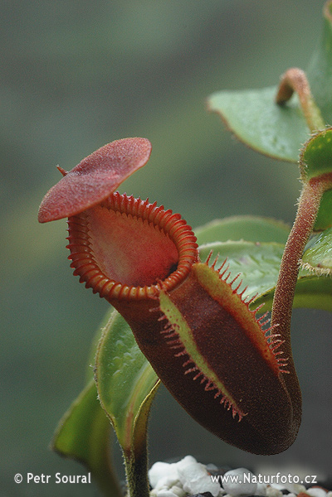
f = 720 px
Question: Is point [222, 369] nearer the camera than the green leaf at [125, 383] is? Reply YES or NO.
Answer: YES.

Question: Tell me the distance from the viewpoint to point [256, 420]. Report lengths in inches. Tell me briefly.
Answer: The depth of point [256, 420] is 6.8 in.

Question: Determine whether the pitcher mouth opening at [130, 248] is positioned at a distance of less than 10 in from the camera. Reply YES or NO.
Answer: YES.

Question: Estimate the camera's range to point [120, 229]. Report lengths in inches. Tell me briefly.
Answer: The photo places point [120, 229] at a depth of 7.0 in.

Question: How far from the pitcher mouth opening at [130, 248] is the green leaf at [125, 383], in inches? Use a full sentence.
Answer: The distance from the green leaf at [125, 383] to the pitcher mouth opening at [130, 248] is 1.7 in.

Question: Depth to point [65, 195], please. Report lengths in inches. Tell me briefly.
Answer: The depth of point [65, 195] is 6.4 in.

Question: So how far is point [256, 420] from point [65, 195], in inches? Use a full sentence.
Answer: The segment joining point [256, 420] and point [65, 195] has a length of 2.8 in.

